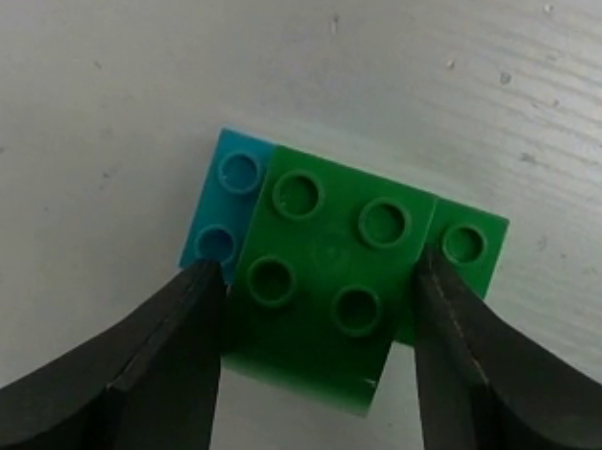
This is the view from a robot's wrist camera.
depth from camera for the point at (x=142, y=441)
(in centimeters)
9.2
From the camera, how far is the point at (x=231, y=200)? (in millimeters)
158
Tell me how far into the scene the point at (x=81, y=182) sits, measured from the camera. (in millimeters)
195
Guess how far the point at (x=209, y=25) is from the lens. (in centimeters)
18.8
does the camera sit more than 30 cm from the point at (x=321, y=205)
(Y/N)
N
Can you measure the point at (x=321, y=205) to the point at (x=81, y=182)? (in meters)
0.083
